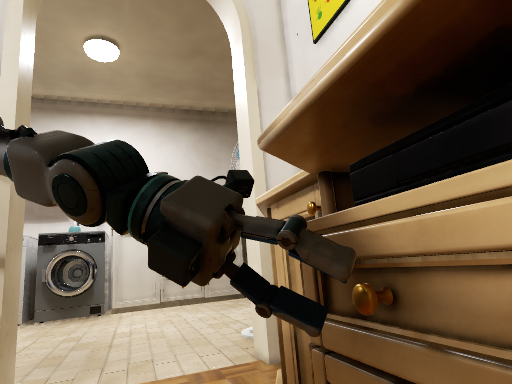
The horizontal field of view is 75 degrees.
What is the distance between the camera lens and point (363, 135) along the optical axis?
1.337ft

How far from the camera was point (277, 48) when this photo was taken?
1646 millimetres

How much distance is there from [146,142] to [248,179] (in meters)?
4.414

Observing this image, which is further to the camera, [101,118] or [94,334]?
[101,118]

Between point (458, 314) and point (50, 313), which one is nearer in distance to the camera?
point (458, 314)

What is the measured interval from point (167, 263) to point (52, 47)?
3871mm

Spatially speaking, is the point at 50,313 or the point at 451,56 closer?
the point at 451,56

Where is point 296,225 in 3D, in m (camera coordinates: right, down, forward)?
(0.029, 0.024, 0.238)

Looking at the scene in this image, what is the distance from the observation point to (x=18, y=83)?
1.216 meters

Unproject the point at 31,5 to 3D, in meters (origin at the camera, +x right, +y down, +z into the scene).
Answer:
(-0.921, -0.765, 1.374)

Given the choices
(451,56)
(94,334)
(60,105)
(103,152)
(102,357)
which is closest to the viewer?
(451,56)

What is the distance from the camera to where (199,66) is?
3782 millimetres

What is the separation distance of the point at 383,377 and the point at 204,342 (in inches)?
66.23

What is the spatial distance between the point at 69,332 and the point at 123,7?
2.652 meters

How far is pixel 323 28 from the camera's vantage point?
1311 millimetres

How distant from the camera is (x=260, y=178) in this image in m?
1.446

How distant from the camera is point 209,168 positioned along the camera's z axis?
15.353ft

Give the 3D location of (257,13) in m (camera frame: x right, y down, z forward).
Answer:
(0.007, -0.882, 1.653)

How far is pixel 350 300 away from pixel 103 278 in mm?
3575

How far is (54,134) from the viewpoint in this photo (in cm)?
32.8

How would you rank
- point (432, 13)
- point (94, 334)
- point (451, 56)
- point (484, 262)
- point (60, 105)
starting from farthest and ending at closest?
point (60, 105) → point (94, 334) → point (451, 56) → point (432, 13) → point (484, 262)

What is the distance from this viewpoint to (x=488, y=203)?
17.9cm

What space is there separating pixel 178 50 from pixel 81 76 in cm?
121.6
